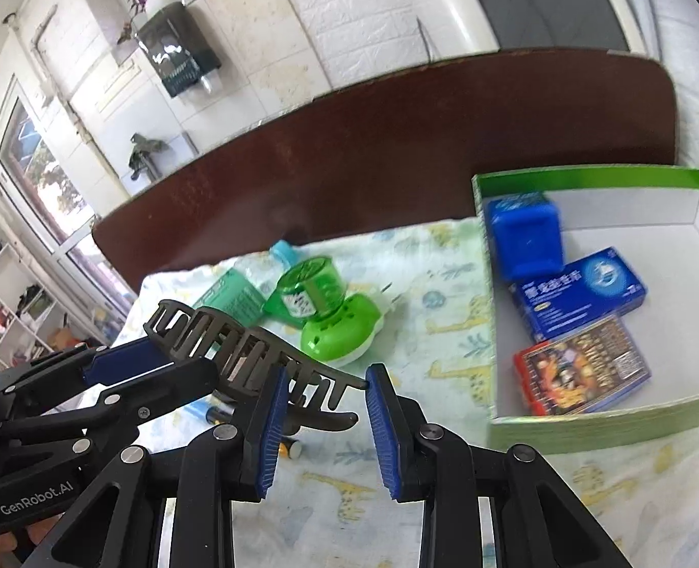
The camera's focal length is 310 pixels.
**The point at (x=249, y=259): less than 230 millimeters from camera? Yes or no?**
no

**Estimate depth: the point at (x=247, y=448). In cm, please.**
Its depth is about 6.4 centimeters.

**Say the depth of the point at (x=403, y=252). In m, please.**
Roughly 0.307 meters.

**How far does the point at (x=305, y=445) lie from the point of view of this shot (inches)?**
Its depth is about 8.1 inches.

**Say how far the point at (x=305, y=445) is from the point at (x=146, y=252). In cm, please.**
They're about 39.9 centimeters apart.

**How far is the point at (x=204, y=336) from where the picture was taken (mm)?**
Depth: 111 millimeters.

